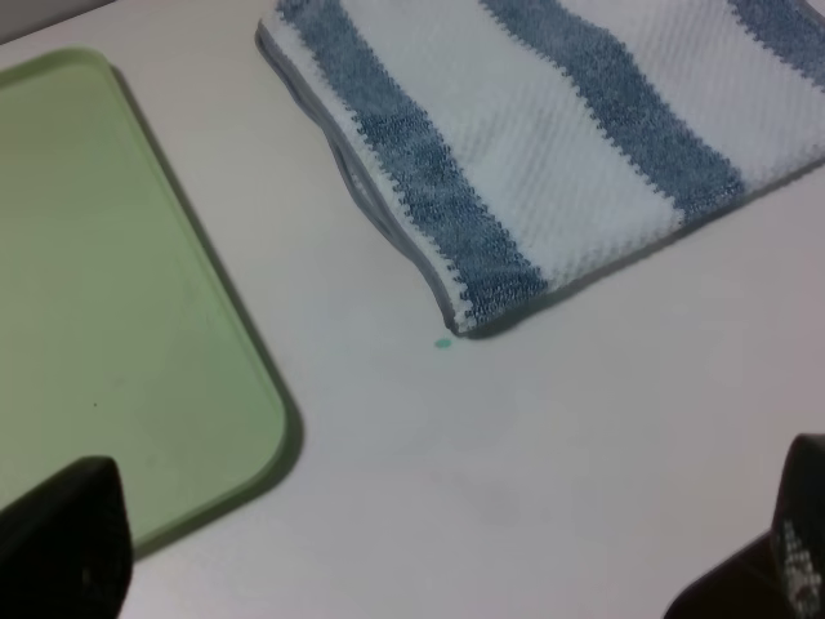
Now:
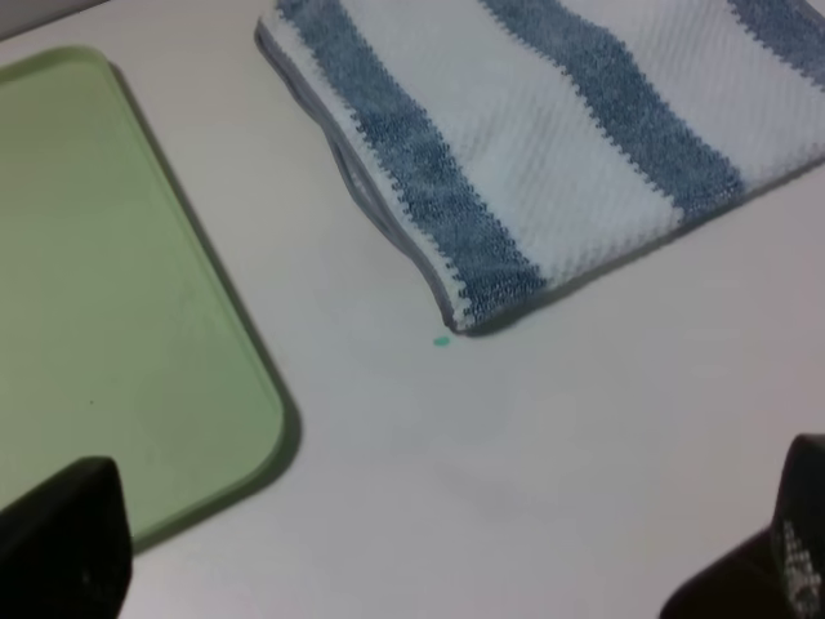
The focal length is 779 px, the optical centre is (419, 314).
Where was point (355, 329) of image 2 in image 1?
[356, 331]
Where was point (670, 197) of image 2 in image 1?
[671, 199]
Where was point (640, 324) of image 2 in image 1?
[641, 325]
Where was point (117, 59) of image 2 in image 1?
[118, 62]
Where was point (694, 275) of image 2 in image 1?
[695, 276]
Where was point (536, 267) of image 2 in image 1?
[538, 269]
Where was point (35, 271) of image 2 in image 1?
[37, 274]
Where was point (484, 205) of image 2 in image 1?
[485, 207]
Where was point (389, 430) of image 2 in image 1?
[391, 432]
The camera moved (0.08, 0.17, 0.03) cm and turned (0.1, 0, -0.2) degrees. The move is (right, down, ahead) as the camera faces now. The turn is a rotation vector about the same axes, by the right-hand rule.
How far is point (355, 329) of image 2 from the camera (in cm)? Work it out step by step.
Match in image 1: (356, 331)
Lens distortion: small
With the camera's turn undone = (356, 331) rotated by (-0.1, 0, 0.2) degrees = (356, 332)
Parallax in y = 332 - 329 = 3 px, too small to triangulate
Depth ≈ 42.8 cm
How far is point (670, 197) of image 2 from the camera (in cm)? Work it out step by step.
Match in image 1: (671, 199)
Lens distortion: small
With the camera's turn undone = (671, 199) rotated by (-0.1, 0, 0.2) degrees = (671, 201)
Parallax in y = 201 - 197 = 4 px, too small to triangulate
Depth ≈ 44.8 cm
